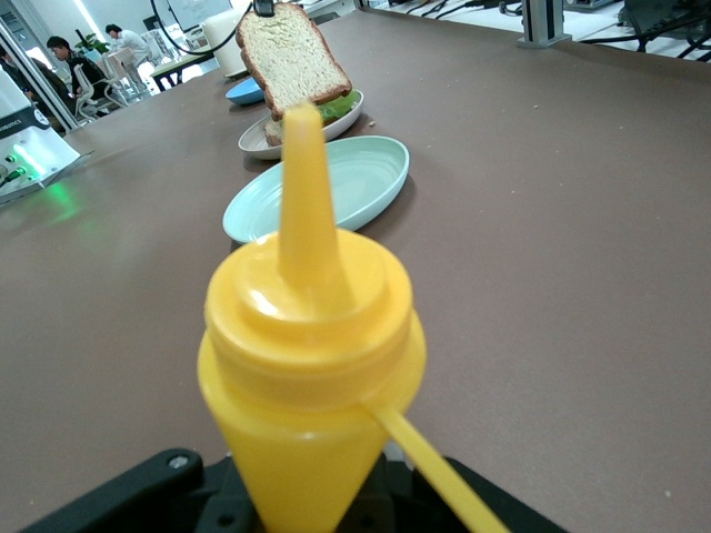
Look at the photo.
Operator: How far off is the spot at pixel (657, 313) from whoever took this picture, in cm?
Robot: roughly 22.9 cm
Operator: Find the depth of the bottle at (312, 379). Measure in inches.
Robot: roughly 2.7 in
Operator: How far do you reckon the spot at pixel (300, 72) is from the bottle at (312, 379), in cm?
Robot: roughly 58.6 cm
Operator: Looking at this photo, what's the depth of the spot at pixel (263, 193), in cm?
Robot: roughly 49.3 cm
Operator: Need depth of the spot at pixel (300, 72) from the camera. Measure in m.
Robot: roughly 0.578 m
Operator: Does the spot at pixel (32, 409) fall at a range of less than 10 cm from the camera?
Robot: no
